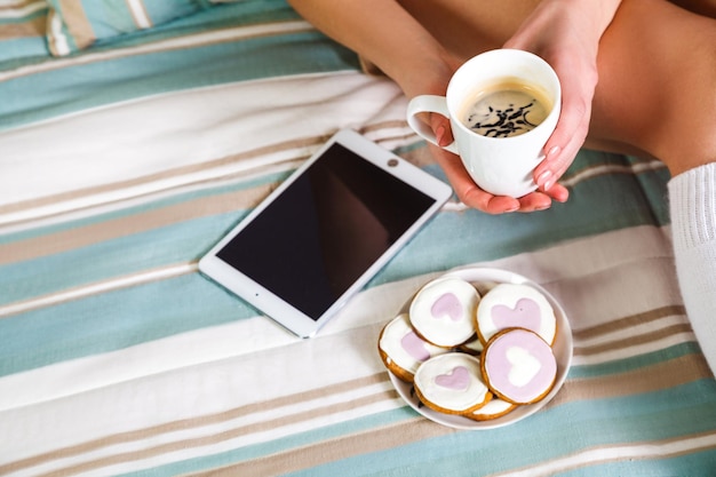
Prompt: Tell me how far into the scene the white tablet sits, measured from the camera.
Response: Close to 1.193 m.

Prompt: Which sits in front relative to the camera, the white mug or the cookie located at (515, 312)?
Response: Pretty sure it's the white mug.

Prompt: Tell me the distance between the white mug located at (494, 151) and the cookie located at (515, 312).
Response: Somewhere around 0.203 m.

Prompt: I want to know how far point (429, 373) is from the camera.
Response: Its depth is about 1.073 m.

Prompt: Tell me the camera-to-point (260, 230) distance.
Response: 1.205 m, roughly.

